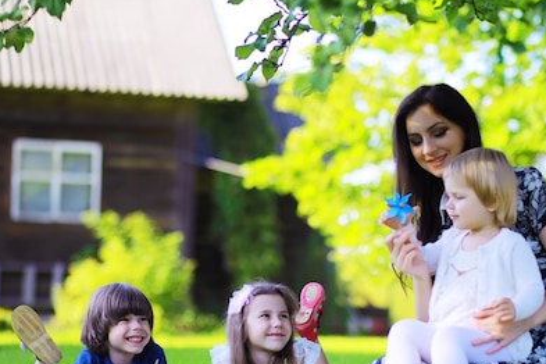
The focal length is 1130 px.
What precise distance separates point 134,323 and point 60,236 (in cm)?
1143

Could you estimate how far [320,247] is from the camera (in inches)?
836

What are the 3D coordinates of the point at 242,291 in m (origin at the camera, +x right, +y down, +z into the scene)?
(-0.14, 0.49, 5.06)

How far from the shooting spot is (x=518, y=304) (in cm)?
406

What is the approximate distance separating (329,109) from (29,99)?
4.29 meters

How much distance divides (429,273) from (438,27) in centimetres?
1123

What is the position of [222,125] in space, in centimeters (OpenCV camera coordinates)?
(-85, -96, 1943)

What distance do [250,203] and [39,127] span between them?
3987mm

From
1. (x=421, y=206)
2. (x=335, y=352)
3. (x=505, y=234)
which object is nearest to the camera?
(x=505, y=234)

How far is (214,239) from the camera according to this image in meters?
19.3

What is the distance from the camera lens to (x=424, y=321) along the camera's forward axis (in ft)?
15.0

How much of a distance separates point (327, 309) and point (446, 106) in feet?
51.5

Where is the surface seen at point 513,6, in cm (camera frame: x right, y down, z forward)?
(124, -91, 584)

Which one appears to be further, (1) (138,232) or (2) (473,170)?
(1) (138,232)

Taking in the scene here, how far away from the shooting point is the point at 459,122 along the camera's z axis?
4.79 meters

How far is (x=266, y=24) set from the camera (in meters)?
4.63

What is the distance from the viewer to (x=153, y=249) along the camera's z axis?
14.9m

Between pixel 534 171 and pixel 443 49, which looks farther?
pixel 443 49

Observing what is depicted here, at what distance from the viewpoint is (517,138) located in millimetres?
13706

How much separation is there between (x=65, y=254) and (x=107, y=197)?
997 millimetres

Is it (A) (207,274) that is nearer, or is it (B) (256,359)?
(B) (256,359)

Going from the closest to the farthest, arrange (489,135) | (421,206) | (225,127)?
(421,206), (489,135), (225,127)

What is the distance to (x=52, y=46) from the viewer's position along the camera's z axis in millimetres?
16263
